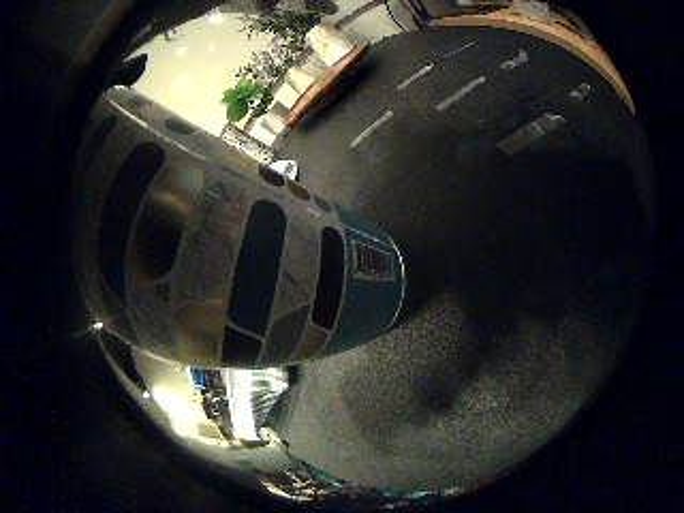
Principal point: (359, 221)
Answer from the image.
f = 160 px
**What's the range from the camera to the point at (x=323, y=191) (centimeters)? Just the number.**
14.8

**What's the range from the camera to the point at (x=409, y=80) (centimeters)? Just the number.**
13.4

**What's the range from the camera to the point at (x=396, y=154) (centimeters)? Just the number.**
10.5

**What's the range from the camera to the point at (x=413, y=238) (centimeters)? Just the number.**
7.7

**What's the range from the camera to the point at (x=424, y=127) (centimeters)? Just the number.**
9.8

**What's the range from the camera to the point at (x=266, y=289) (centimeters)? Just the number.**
2.7

